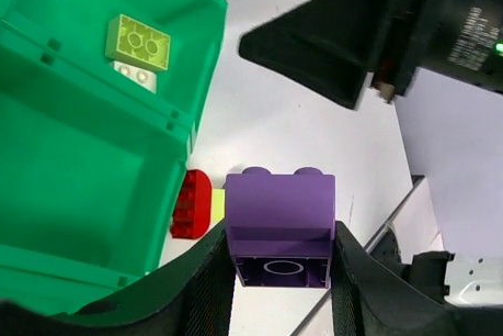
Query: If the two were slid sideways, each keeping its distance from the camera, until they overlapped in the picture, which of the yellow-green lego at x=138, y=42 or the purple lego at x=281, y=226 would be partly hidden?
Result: The yellow-green lego
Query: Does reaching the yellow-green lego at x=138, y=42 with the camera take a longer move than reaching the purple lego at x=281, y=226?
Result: Yes
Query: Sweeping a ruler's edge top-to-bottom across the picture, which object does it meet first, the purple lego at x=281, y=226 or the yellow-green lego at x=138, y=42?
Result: The yellow-green lego
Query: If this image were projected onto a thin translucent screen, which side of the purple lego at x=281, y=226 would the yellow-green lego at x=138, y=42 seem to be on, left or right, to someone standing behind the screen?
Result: Right
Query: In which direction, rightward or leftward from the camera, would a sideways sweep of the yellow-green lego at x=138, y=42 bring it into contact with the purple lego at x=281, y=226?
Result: Rightward
